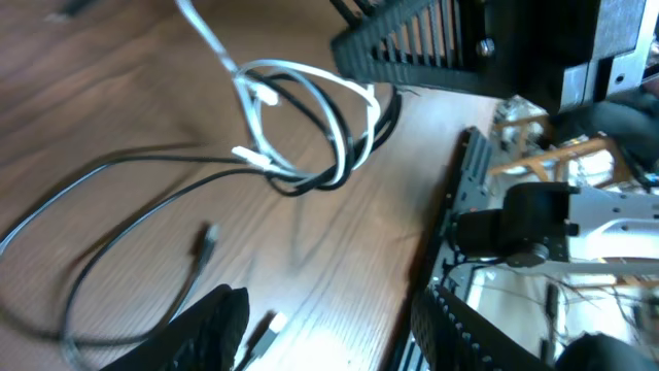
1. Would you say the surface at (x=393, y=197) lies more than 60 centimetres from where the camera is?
no
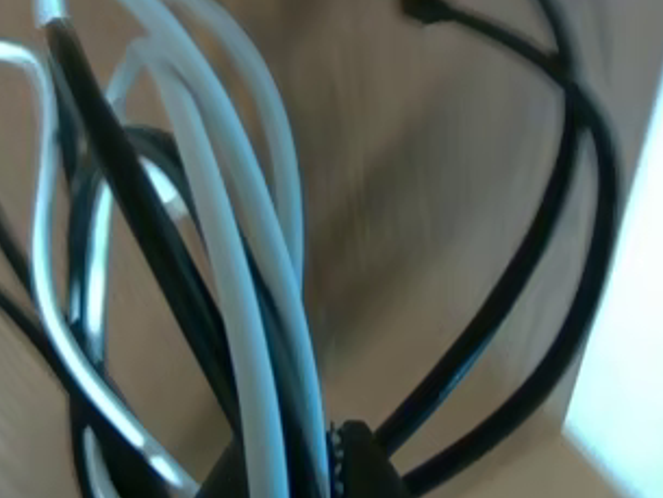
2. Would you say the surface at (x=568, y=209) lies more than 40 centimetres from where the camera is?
yes
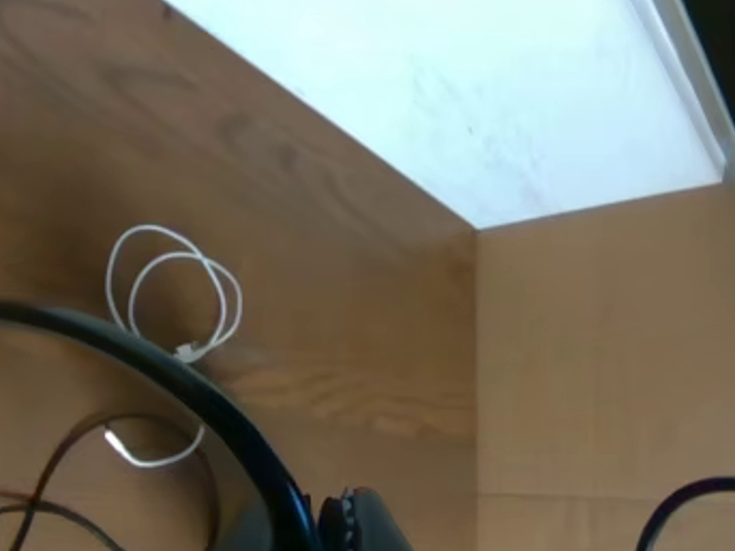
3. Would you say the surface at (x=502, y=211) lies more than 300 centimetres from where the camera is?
no
